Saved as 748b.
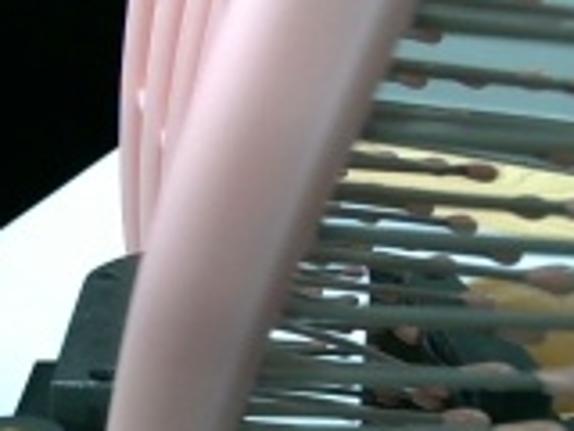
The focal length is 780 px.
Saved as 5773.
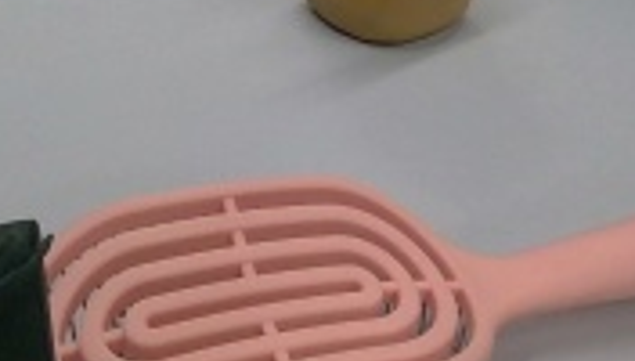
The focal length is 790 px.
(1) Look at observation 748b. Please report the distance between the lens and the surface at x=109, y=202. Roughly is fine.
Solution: 0.58 m
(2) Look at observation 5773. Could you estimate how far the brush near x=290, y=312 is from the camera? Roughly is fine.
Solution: 0.18 m
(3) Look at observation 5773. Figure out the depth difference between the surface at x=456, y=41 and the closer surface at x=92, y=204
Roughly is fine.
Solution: 0.12 m
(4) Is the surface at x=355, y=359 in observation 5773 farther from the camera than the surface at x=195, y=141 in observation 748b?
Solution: Yes
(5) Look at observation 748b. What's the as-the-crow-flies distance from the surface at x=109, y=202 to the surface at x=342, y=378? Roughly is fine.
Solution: 0.53 m
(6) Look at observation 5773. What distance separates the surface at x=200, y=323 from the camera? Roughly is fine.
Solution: 0.18 m
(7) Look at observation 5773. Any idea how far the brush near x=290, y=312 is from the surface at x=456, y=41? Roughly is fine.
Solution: 0.23 m
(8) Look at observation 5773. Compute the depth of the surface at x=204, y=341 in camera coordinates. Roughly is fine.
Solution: 0.17 m
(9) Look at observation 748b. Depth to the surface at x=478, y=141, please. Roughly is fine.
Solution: 0.06 m
